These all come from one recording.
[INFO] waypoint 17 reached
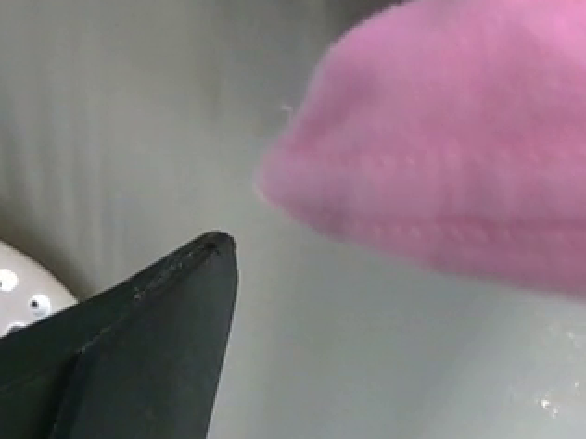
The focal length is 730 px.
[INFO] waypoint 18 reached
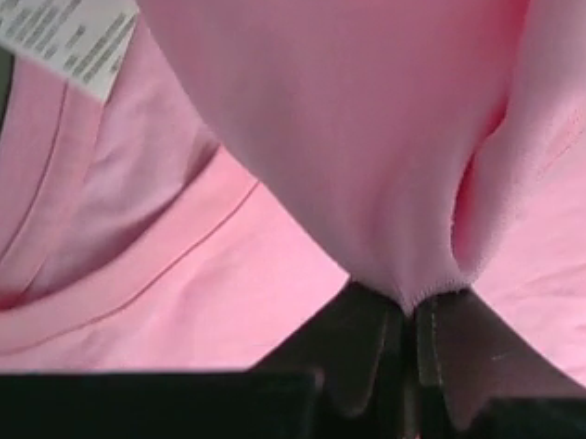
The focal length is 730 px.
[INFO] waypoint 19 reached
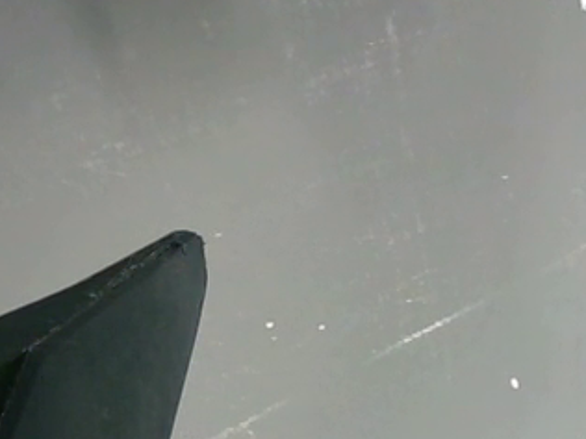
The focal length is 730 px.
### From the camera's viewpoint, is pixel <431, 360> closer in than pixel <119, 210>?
no

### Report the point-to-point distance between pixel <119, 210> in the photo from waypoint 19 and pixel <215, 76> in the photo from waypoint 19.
~5 centimetres

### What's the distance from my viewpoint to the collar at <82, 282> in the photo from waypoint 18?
~26 centimetres

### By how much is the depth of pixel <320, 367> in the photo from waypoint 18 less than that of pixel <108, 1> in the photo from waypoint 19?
10 centimetres

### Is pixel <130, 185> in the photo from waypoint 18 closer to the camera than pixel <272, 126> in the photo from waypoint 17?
no

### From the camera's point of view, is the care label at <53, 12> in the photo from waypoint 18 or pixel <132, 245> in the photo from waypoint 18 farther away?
pixel <132, 245> in the photo from waypoint 18

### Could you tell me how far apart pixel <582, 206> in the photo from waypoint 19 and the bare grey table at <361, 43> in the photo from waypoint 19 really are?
~14 centimetres

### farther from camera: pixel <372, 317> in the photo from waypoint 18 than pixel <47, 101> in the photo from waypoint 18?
no

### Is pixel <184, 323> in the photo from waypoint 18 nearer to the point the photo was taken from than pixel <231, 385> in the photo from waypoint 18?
no

